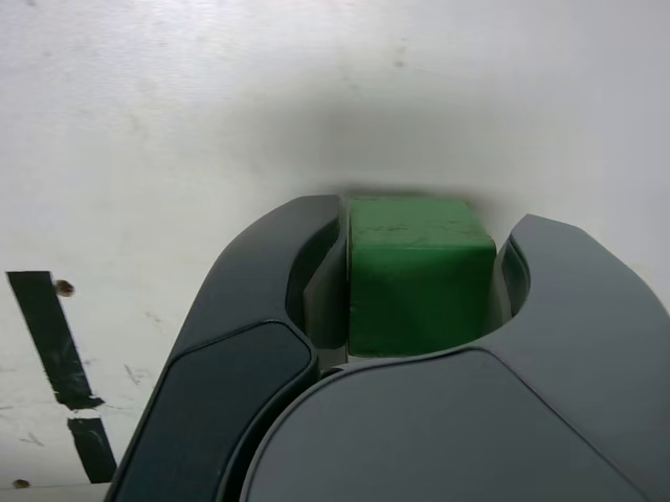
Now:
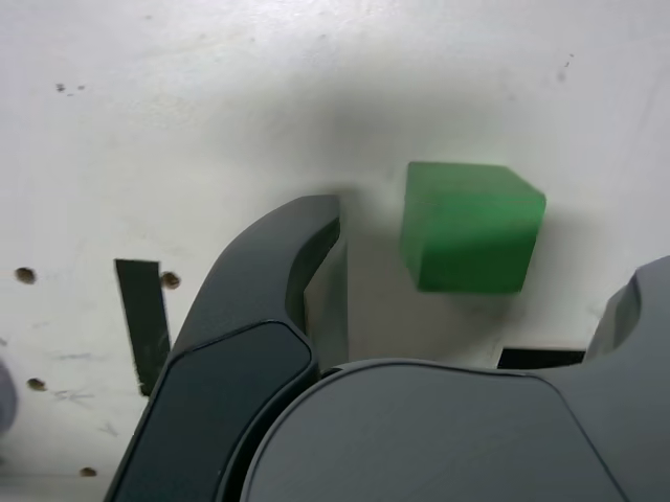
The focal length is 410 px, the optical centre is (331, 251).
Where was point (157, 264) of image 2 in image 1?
[48, 273]
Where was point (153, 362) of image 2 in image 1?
[64, 369]
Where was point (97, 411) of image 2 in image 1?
[18, 422]
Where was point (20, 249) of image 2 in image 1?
out of view
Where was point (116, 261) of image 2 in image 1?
[8, 274]
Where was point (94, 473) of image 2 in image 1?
[28, 484]
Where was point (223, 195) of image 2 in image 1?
[95, 202]
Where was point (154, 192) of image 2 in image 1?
[31, 206]
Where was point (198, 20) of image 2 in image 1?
[36, 43]
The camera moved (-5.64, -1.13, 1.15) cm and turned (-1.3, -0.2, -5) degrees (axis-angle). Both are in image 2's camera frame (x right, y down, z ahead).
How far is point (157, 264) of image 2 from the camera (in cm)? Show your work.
In image 1: (48, 273)
Lens distortion: small
With the camera's turn undone = (48, 273) rotated by (1.3, 0.2, 5) degrees = (50, 239)
Disparity in x = 50 − 157 = -107 px
Pixels from centre = 50 − 331 = -281 px
Depth = (focal length × move right − pixels from centre × move ahead) / disparity = (410 × (-5.64) − (-281) × 1.15) / (-107) = (-2312.4 − (-323.15)) / (-107) = -1989.25 / (-107) = 18.6 cm
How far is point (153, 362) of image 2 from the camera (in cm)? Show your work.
In image 1: (64, 369)
Lens distortion: small
With the camera's turn undone = (64, 369) rotated by (1.3, 0.2, 5) degrees = (59, 335)
Disparity in x = 59 − 153 = -94 px
Pixels from centre = 59 − 331 = -272 px
Depth = (focal length × move right − pixels from centre × move ahead) / disparity = (410 × (-5.64) − (-272) × 1.15) / (-94) = (-2312.4 − (-312.8)) / (-94) = -1999.6 / (-94) = 21.3 cm
